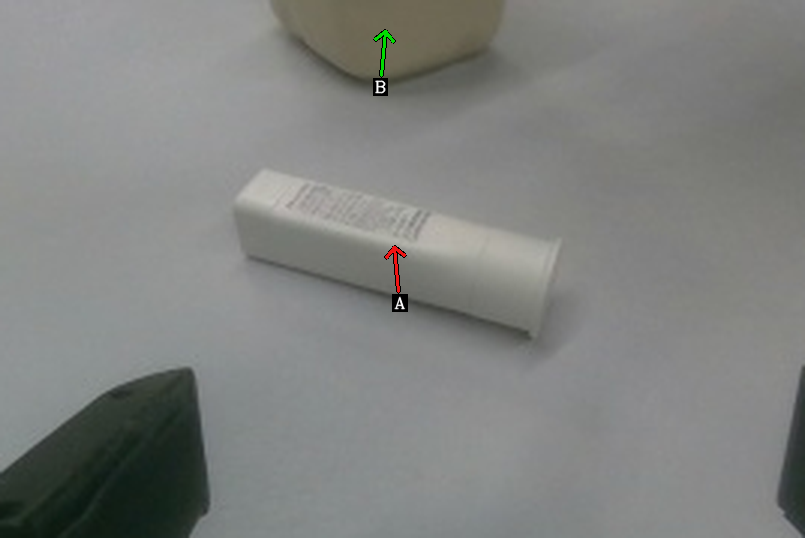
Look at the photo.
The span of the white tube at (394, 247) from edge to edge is 2.4 cm.
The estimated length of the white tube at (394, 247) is 8.8 cm.
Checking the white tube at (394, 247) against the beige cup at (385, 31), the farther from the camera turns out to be the beige cup.
